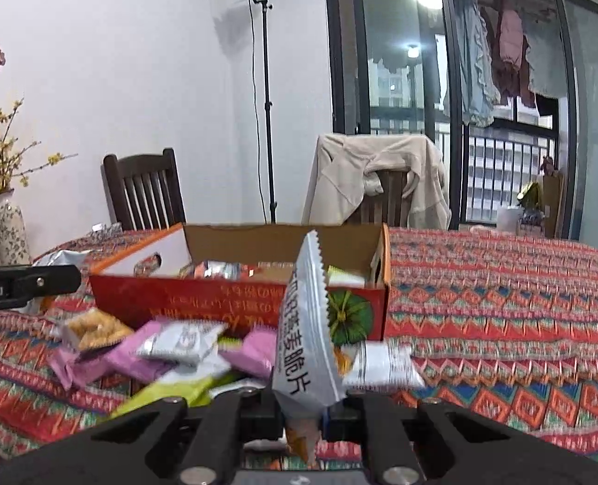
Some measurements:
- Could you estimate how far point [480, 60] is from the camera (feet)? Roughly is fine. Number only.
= 7
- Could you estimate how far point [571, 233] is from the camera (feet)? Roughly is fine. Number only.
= 6
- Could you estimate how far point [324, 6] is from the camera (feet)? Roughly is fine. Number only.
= 6
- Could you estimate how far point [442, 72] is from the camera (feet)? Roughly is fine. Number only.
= 6
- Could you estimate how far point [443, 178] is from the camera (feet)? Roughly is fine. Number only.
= 4
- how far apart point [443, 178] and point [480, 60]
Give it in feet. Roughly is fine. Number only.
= 6
